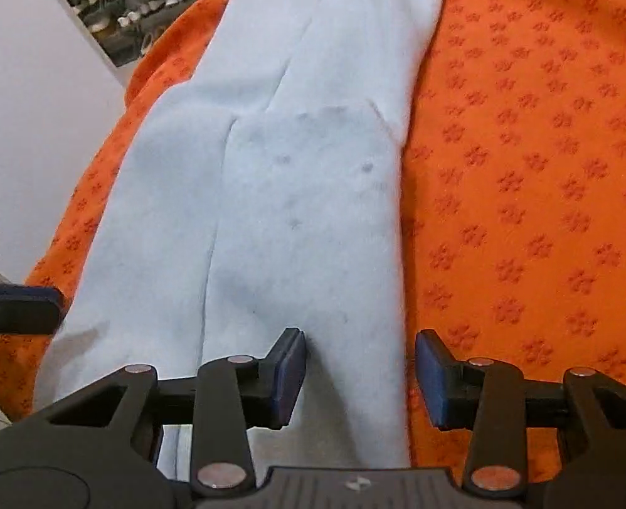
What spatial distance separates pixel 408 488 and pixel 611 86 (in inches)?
9.61

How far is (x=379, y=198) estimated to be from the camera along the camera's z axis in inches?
7.49

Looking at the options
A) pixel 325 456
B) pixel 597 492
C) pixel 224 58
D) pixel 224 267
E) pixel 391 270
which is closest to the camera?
pixel 597 492

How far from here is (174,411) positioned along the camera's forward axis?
0.087m

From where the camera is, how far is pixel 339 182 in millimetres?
202

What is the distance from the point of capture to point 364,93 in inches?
9.58

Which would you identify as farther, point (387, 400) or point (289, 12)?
point (289, 12)

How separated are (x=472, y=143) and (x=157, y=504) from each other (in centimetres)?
21.6

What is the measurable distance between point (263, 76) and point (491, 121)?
149mm

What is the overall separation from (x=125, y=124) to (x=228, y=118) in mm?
169

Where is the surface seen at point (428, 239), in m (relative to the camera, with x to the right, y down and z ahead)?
(0.051, -0.006, 0.203)

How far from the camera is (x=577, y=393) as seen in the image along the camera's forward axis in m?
0.075

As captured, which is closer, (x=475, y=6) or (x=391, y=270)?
(x=391, y=270)

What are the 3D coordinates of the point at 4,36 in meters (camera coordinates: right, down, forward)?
(-1.007, -0.662, 1.135)

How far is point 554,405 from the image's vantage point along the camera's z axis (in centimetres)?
7.9

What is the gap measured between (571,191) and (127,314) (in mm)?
230

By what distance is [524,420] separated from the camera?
0.071m

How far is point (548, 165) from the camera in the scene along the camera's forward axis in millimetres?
200

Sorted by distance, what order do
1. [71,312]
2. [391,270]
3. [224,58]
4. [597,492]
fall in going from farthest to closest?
[224,58] > [71,312] > [391,270] > [597,492]

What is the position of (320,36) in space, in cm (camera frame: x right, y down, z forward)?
(0.3, -14.8, 29.5)

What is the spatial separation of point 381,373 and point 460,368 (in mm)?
53

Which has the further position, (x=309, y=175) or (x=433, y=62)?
(x=433, y=62)

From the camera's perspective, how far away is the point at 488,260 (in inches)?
7.38
